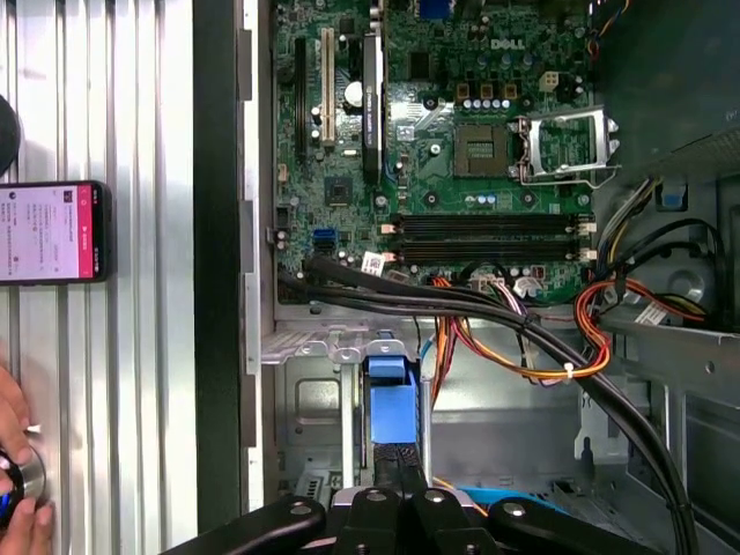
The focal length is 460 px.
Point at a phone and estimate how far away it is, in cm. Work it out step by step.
Location: (52, 231)
Edge pixels: (53, 181), (57, 284)
Size in pixels = sqrt((57 - 53)^2 + (284 - 181)^2) = 103 px
Real size ≈ 8.0 cm
Distance = focal length * real size / size in pixels = 460 * 8.0 / 103 = 35.7 cm
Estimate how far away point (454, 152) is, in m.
0.35
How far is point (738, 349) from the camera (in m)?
0.22
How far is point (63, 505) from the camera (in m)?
0.36
